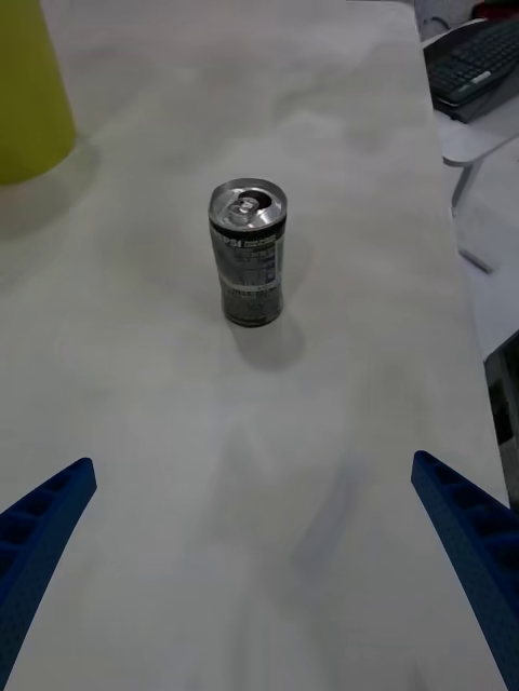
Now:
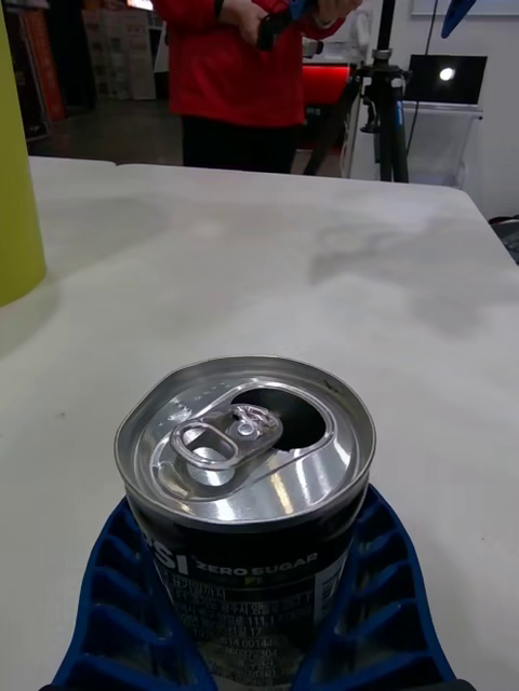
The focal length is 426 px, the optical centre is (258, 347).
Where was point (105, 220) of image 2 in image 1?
[98, 75]
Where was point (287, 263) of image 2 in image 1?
[254, 105]
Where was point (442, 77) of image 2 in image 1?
out of view
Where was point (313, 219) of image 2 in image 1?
[273, 56]
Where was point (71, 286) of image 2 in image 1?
[100, 142]
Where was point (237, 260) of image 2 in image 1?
[216, 106]
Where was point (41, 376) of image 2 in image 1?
[112, 206]
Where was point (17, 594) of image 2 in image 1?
[150, 297]
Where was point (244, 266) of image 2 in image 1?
[222, 111]
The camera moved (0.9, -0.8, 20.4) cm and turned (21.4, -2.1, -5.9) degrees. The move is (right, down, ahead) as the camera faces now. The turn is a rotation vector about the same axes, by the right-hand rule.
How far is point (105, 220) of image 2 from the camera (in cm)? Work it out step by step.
In image 1: (98, 75)
Lens distortion: small
Without the rotation = (98, 75) rotated by (-21.4, 2.1, 5.9) degrees = (154, 253)
Parallax in x = 154 - 105 = 49 px
Pixels from centre = 154 - 258 = -104 px
Depth = (focal length · move right - pixels from centre · move ahead) / parallax = (426 · 0.9 - (-104) · 20.4) / 49 = (383.4 - (-2121.6)) / 49 = 2505 / 49 = 51.1 cm
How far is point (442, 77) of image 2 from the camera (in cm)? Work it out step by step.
In image 1: out of view, so can't triangulate
Depth ≈ 195.5 cm
